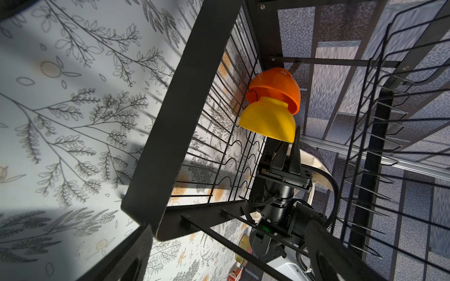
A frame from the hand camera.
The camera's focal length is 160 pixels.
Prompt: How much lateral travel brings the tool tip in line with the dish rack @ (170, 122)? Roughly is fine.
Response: Just about 2 in to the left.

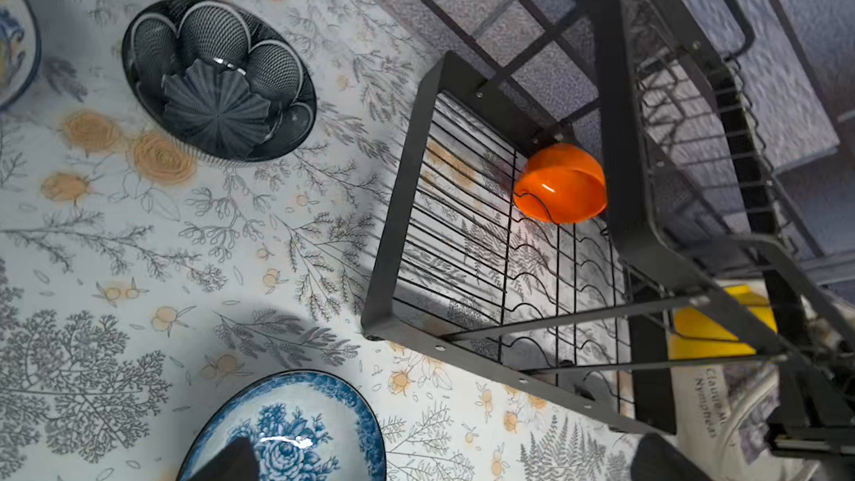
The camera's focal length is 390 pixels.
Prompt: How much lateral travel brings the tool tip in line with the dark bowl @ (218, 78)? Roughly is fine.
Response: Just about 7 in to the left.

